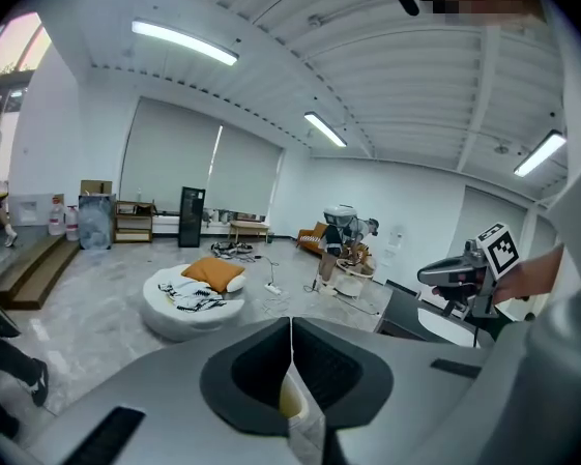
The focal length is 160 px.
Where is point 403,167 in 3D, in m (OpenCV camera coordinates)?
(2.557, -1.527, 3.011)

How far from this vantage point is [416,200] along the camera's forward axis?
282.6 centimetres

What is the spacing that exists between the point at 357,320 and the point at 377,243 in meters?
2.22

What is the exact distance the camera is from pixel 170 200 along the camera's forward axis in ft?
8.79

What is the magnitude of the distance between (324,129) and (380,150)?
5.729 feet

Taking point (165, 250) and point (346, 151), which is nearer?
point (165, 250)

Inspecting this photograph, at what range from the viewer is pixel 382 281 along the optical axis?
3.06m

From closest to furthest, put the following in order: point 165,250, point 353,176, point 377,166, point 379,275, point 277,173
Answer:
point 165,250
point 379,275
point 377,166
point 353,176
point 277,173

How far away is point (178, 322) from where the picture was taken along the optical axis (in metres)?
0.82

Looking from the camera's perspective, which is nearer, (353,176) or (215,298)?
(215,298)

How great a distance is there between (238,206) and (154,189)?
190.3 cm

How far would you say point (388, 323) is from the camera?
576 mm

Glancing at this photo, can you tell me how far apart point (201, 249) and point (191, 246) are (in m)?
0.20

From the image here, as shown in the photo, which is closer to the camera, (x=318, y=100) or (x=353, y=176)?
(x=318, y=100)

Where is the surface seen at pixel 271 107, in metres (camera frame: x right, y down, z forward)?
(-0.365, -2.499, 2.672)

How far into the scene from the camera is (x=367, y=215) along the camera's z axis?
354.3cm

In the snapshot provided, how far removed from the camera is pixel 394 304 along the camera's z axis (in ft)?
2.37

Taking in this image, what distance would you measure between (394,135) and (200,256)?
159.49 inches

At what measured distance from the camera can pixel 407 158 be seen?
2842 mm

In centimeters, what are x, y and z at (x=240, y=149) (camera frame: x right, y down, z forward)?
(-116.2, -196.9, 340.5)

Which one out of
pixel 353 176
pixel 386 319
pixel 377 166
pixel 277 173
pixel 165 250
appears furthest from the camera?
pixel 277 173

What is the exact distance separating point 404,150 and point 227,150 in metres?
3.88

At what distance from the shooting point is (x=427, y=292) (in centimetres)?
222.4
